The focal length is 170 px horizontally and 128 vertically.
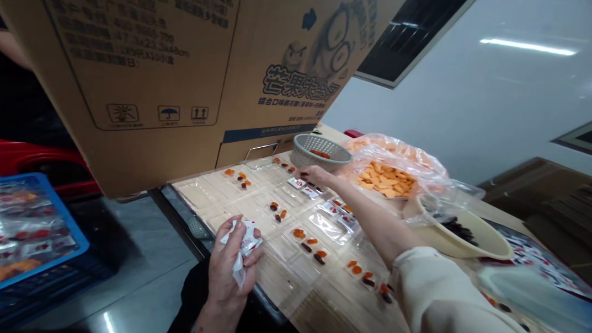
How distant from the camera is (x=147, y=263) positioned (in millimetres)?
679

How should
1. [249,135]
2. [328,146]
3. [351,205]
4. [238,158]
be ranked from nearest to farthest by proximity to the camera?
1. [351,205]
2. [249,135]
3. [238,158]
4. [328,146]

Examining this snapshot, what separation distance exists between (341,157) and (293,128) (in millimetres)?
256

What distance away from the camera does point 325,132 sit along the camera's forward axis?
1.217m

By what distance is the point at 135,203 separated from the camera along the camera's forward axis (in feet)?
2.938

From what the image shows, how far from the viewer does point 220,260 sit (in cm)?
21.2

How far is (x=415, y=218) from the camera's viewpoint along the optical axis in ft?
1.604

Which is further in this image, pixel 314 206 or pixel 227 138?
pixel 314 206

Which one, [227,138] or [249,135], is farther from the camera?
[249,135]

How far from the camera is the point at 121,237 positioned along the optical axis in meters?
0.731

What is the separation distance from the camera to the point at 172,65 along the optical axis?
8.18 inches

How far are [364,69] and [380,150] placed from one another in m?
1.982

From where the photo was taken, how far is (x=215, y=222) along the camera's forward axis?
0.328m

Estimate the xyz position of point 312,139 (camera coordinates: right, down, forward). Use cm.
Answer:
(6.4, -15.5, 76.3)

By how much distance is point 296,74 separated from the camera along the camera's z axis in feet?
1.330

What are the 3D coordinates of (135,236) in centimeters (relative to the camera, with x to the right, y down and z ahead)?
(-81.2, 46.8, 75.1)

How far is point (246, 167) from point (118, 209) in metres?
0.953

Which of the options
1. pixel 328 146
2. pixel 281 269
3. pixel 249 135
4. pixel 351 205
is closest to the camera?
pixel 281 269

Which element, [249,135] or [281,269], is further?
[249,135]

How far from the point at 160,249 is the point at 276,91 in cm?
104.1

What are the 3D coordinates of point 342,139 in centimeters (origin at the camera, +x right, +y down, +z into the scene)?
(28.2, -22.4, 115.5)

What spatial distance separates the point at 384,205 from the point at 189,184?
0.633 m

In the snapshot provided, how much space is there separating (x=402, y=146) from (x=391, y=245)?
611mm
